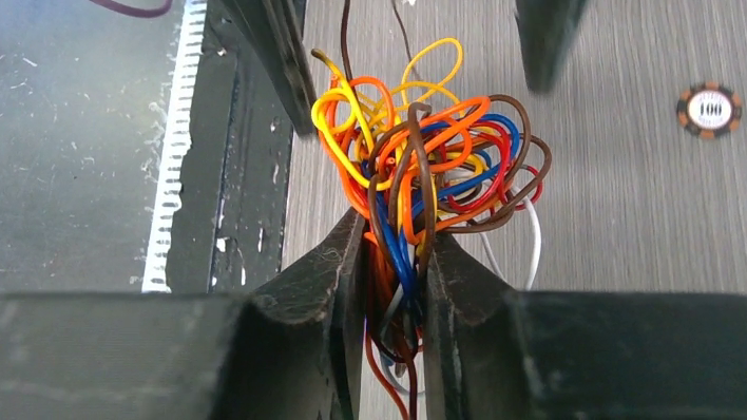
Horizontally, the poker chip at [709, 103] is offset from the gripper to the right.
The gripper's remaining advance to be level with the poker chip at [709, 103] is six inches.
